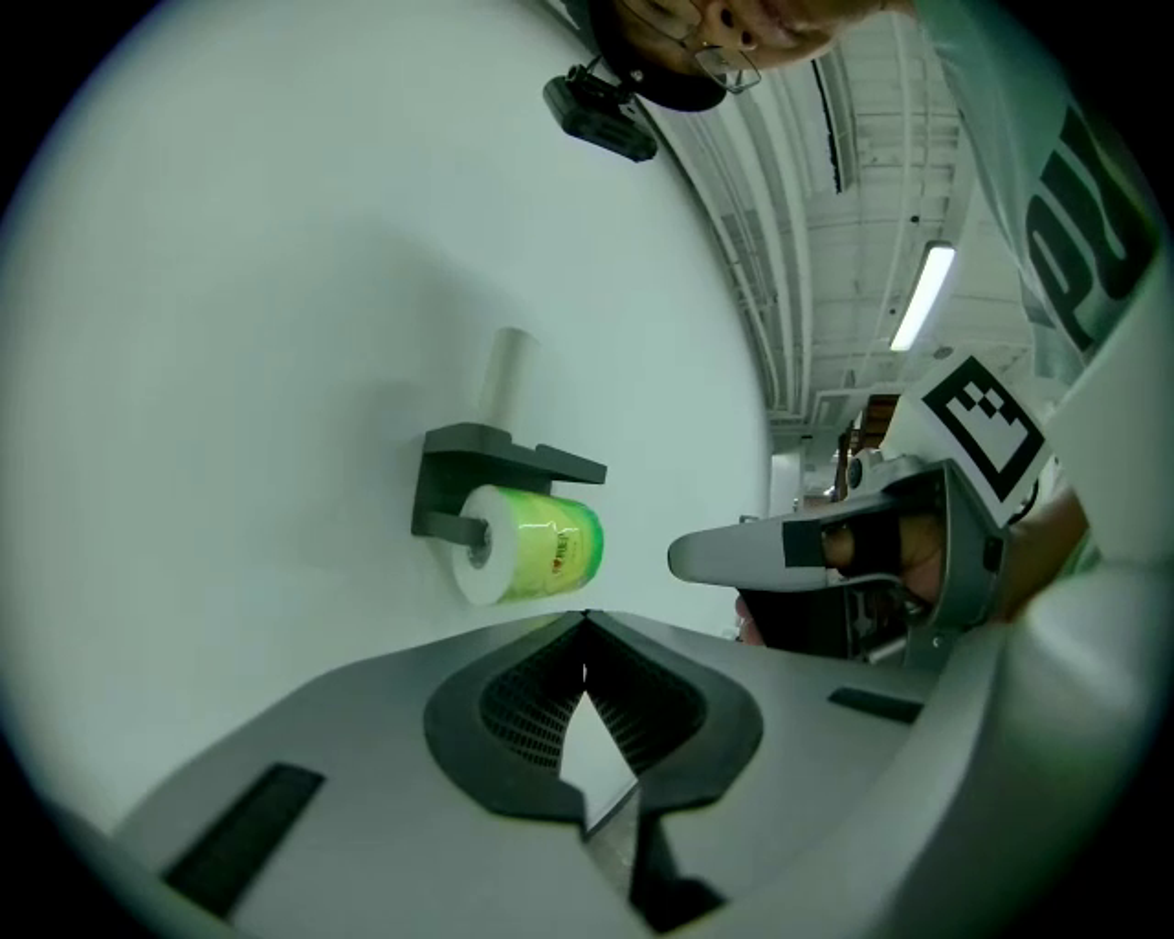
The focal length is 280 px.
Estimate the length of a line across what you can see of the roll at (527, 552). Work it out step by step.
Actual size ~ 8.1 cm
Edges: (527, 492), (527, 598)
Size in pixels = 598 - 492 = 106 px
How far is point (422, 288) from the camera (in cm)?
22.4
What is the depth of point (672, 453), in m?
0.678
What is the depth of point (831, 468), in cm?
344.4
